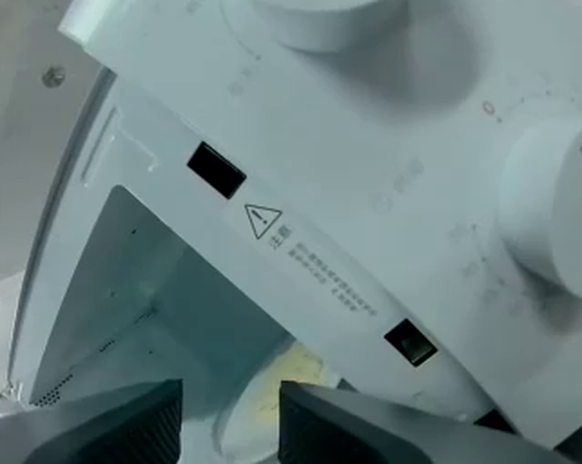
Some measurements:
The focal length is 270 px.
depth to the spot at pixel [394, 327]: 4 in
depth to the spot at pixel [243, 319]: 16 in
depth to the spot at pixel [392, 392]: 4 in
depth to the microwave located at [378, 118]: 2 in
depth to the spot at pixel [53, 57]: 69 in
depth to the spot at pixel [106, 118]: 4 in
